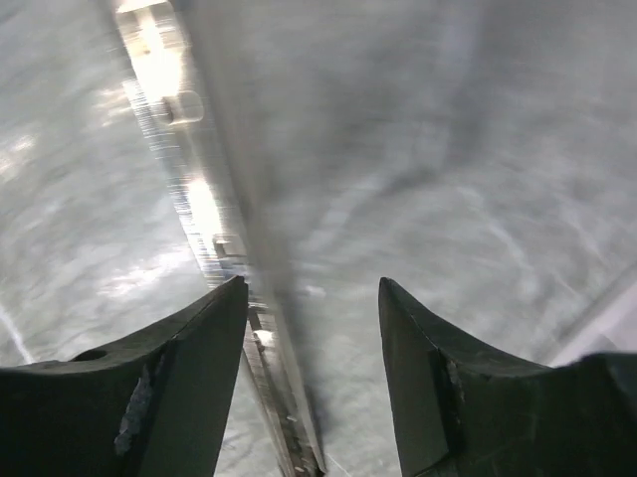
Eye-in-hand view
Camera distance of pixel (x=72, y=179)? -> 16.4 centimetres from the camera.
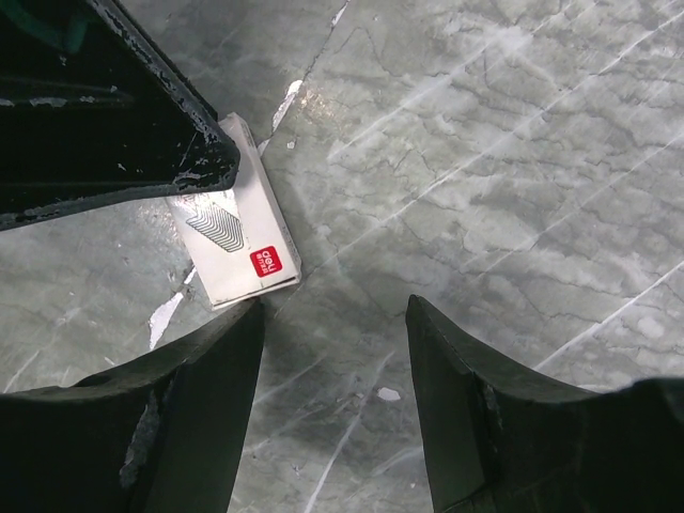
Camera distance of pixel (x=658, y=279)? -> 14.9 centimetres from the camera.
